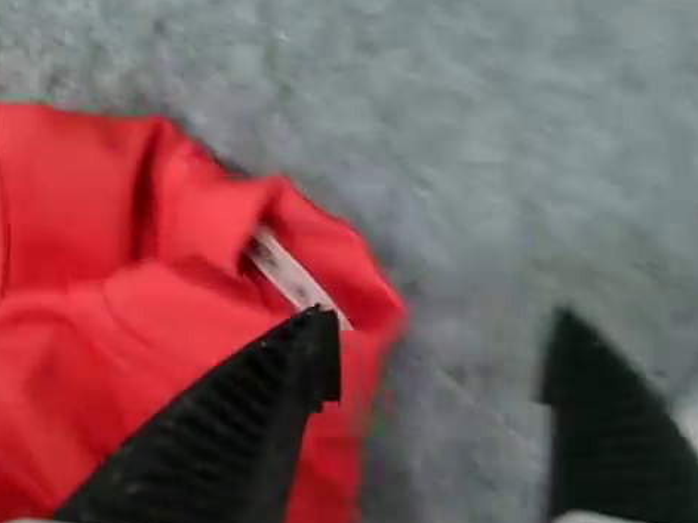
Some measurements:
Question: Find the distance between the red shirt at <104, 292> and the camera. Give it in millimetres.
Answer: ~164 mm

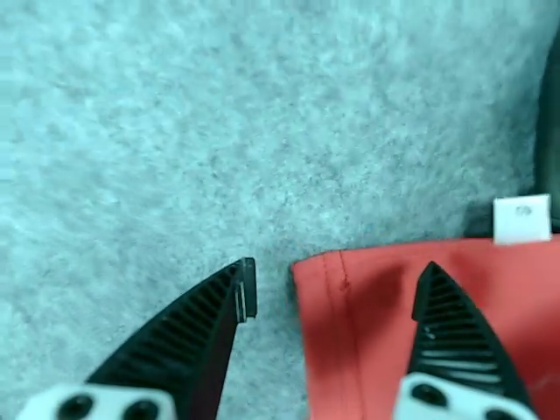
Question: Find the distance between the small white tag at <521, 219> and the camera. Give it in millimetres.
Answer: ~126 mm

